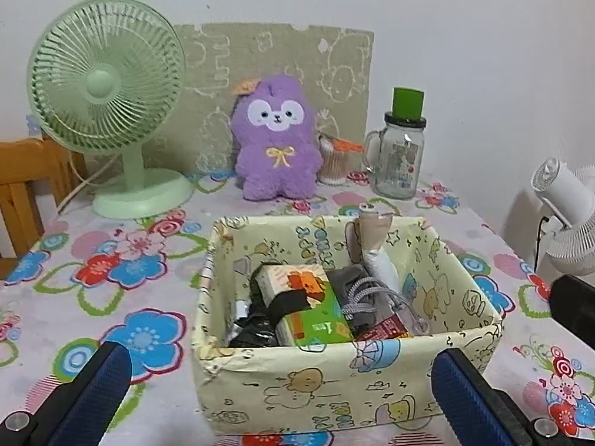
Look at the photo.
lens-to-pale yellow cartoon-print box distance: 19.7 cm.
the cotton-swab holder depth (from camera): 62.0 cm.
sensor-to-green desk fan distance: 38.5 cm.
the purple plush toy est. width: 13.4 cm.
